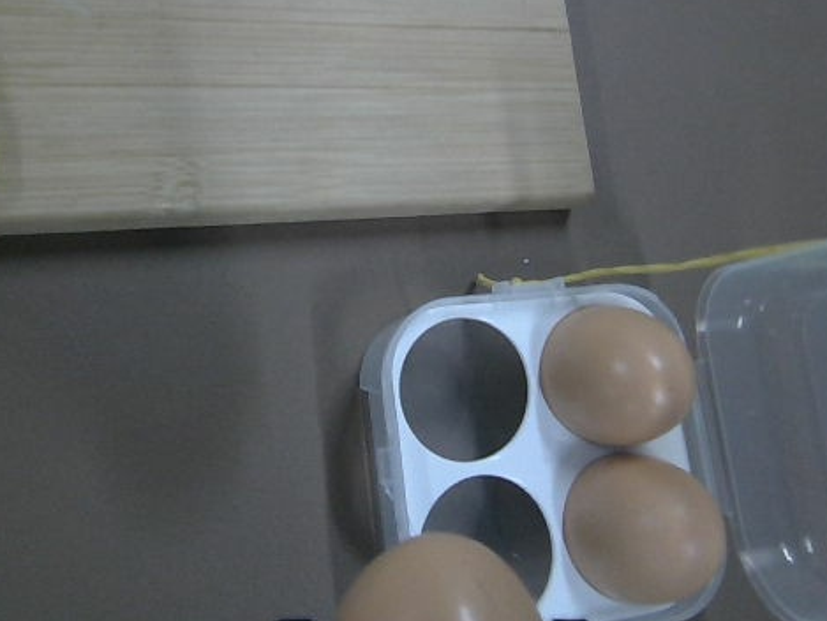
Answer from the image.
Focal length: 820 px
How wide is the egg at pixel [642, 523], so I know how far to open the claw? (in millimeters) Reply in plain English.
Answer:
That'd be about 41 mm.
